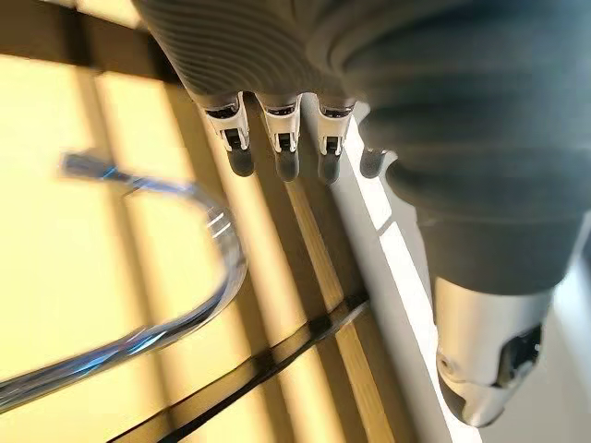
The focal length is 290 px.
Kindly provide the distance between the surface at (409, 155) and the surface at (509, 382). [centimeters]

6.5

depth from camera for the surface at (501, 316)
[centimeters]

6.8

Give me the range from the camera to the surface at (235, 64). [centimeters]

8.4

